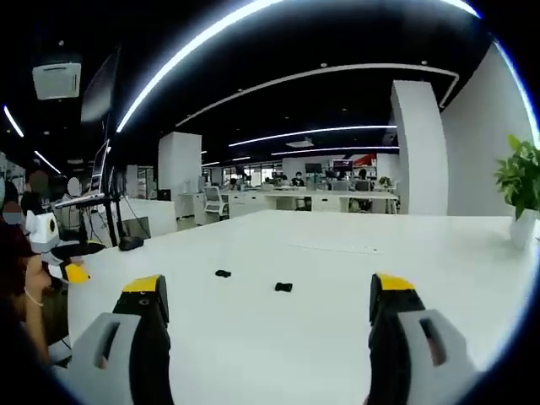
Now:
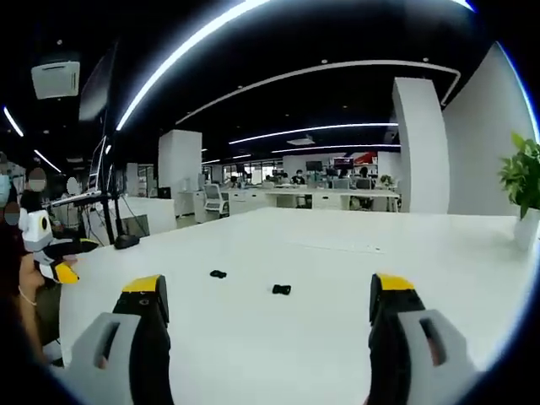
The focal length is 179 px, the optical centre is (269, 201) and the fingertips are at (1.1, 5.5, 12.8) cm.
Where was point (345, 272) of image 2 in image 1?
[344, 272]
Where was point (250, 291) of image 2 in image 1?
[252, 291]
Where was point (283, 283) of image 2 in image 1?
[285, 282]
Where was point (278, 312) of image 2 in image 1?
[280, 311]
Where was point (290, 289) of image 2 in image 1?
[291, 287]
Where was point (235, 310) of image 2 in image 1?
[240, 307]
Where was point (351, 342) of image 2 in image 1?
[351, 342]
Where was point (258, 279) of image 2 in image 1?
[260, 279]
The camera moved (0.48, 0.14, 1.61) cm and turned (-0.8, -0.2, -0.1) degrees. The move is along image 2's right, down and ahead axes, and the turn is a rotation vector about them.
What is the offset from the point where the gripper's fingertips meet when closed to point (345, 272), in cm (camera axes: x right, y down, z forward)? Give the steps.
Same point in image 1: (344, 272)
Lens distortion: too large to triangulate
Depth: about 31.0 cm
Right of the camera: about 15.0 cm
Down from the camera: about 13.9 cm
From the fingertips = (right, down, depth) - fingertips = (15.0, 13.9, 31.0) - (1.1, 5.5, 12.8) = (13.9, 8.4, 18.2) cm
Between the fingers? no
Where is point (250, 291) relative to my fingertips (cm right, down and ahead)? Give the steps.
Same point in image 1: (252, 291)
Lens distortion: small
With the camera's turn undone = (252, 291) rotated by (0.8, 0.2, 0.1) degrees = (253, 288)
Shift in x = 253 - 250 = 3 px, too small to triangulate
Depth: about 27.1 cm
Right of the camera: about -3.2 cm
Down from the camera: about 15.1 cm
From the fingertips = (right, down, depth) - fingertips = (-3.2, 15.1, 27.1) - (1.1, 5.5, 12.8) = (-4.3, 9.6, 14.3) cm
Between the fingers? no
